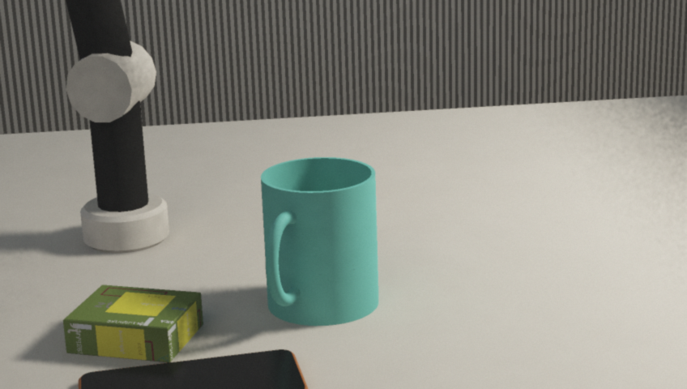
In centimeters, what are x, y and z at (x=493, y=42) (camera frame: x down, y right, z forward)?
(-38.2, 37.8, 334.0)

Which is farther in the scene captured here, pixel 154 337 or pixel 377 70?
pixel 377 70

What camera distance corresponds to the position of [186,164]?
1.46m

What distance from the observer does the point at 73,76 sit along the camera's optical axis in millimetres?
1159

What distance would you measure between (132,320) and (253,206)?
34.1 cm

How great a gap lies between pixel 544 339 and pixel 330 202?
0.630ft

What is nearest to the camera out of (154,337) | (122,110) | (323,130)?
(154,337)

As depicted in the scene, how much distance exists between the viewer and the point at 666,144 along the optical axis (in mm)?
1463

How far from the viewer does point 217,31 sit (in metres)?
3.13

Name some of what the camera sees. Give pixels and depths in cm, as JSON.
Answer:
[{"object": "box", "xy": [134, 323], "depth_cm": 98.5}]

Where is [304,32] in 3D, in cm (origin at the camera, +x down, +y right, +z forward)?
(-38.9, -9.5, 319.5)

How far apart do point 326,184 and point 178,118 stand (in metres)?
2.12

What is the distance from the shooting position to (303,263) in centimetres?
102.4

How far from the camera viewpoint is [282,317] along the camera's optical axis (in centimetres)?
105.1

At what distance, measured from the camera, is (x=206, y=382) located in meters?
0.94

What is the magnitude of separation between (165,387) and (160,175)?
519 millimetres

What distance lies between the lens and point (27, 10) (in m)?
3.00

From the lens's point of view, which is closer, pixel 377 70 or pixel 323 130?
pixel 323 130
